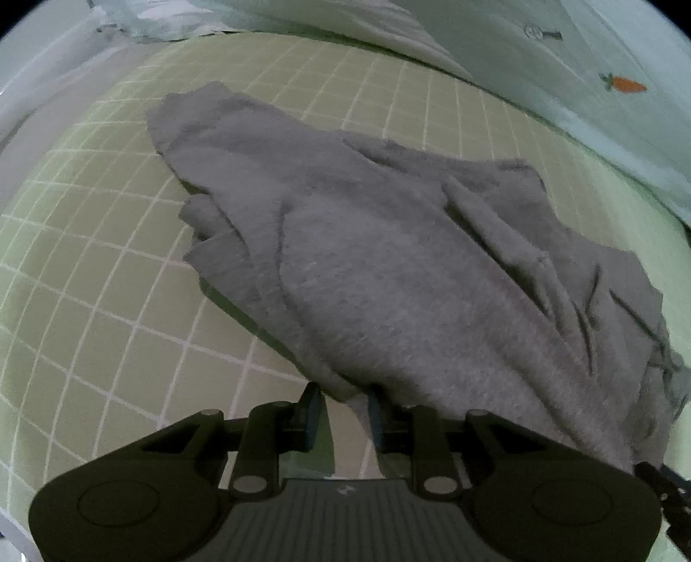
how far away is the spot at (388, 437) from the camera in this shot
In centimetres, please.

9.2 cm

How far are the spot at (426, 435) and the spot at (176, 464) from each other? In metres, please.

0.065 m

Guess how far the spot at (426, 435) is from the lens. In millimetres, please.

81 mm

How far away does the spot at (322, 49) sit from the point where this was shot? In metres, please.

0.365 m

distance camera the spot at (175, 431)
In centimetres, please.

7.8 cm

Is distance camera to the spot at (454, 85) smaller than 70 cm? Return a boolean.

true

